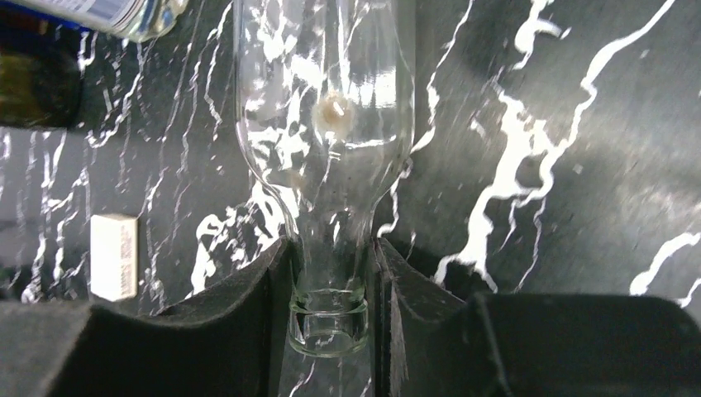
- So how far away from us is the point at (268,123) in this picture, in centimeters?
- 12.0 centimeters.
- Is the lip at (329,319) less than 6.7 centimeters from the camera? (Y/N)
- N.
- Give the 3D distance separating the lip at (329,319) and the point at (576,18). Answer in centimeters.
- 13.2 centimeters.
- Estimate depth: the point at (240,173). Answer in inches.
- 7.7 inches.
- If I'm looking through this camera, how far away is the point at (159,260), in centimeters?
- 23.6 centimeters.
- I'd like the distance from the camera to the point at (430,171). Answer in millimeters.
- 145 millimeters.
